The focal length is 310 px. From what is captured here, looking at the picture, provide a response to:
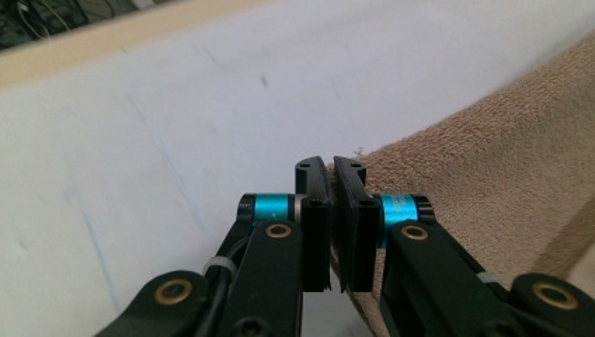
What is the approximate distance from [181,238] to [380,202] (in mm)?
127

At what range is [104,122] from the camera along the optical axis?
212mm

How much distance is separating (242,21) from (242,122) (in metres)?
0.123

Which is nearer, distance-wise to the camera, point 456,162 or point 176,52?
point 456,162

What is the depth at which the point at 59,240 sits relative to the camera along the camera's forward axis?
16.7 cm

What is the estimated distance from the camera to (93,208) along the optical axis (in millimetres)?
178

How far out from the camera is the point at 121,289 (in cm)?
15.5

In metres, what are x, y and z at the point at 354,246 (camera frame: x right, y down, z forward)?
(0.015, 0.021, 0.082)

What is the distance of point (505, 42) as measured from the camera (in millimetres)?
279

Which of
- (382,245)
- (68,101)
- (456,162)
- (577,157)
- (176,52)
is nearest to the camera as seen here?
(382,245)

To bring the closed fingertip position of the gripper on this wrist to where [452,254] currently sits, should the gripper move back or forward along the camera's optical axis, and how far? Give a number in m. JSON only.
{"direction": "back", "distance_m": 0.051}

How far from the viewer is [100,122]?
8.34 inches

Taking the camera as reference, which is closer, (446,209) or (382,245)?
(382,245)

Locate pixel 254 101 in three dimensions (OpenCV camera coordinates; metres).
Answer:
(-0.032, -0.050, 0.227)

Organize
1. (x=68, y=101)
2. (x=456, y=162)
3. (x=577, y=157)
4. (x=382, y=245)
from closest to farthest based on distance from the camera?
1. (x=382, y=245)
2. (x=456, y=162)
3. (x=577, y=157)
4. (x=68, y=101)

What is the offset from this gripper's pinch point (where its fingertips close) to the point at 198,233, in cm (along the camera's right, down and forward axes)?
(-6.6, 2.9, 5.8)

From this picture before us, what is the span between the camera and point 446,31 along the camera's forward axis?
0.285m

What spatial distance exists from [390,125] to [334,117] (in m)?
0.041

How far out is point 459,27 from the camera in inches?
11.41

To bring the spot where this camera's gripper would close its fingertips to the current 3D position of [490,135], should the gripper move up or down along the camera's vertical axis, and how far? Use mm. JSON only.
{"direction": "up", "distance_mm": 26}

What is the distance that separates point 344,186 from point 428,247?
0.107 ft

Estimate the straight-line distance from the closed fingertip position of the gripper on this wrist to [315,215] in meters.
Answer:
0.032

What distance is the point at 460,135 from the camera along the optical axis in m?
0.159

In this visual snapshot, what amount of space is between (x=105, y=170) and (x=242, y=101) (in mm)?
101

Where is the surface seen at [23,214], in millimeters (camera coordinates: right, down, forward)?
(-159, 26, 175)

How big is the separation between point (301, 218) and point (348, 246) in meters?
0.016

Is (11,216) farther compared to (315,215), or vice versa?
(11,216)
